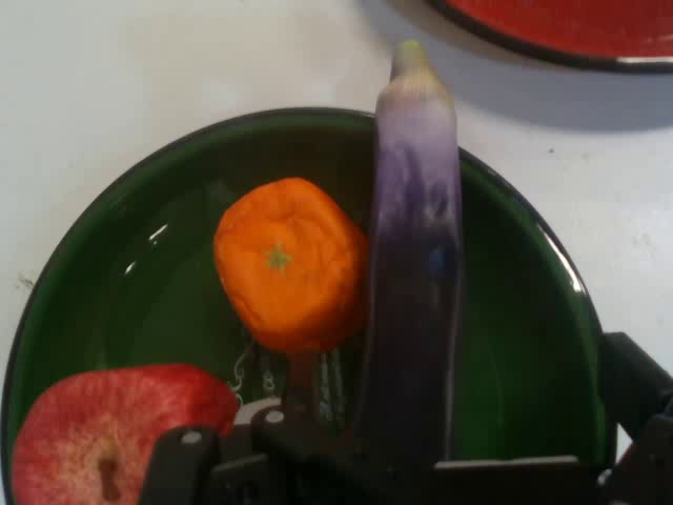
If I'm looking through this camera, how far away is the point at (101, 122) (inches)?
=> roughly 11.8 inches
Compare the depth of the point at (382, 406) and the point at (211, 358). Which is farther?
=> the point at (211, 358)
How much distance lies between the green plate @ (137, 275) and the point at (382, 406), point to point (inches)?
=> roughly 5.0 inches
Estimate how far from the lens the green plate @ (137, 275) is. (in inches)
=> roughly 10.6 inches
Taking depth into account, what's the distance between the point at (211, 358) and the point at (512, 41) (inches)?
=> roughly 6.7 inches
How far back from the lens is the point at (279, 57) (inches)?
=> roughly 11.5 inches
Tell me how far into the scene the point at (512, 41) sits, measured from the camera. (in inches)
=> roughly 9.3 inches
